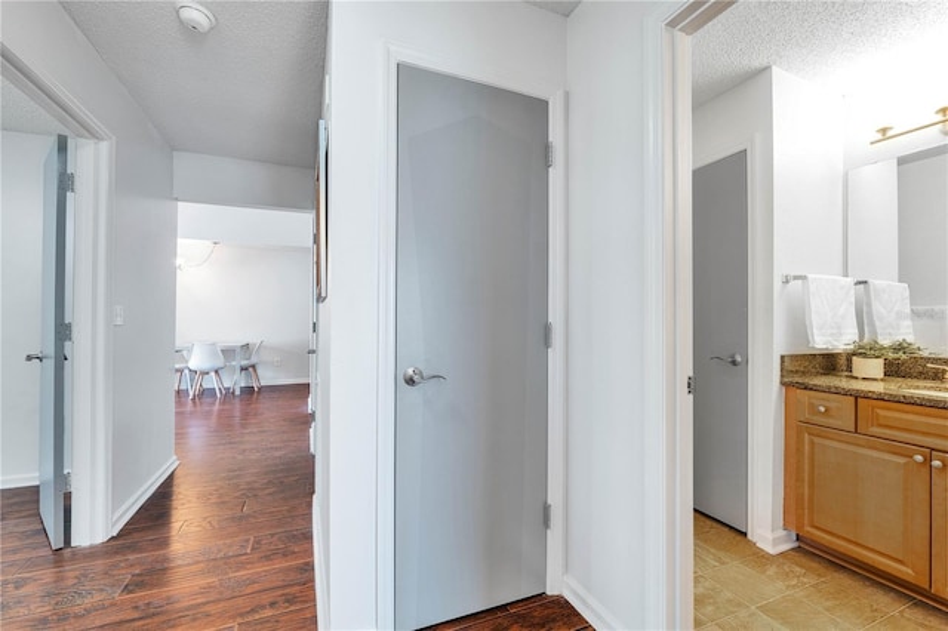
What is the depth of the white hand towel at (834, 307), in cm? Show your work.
Edge pixels: (831, 275), (831, 349)
Physical span ≈ 38.3 cm
Span in the image = 349 − 275 = 74 px
Focal length ≈ 410 px
Depth = focal length × physical span ÷ span in the image = 410 × 38.3 ÷ 74 = 212.2 cm
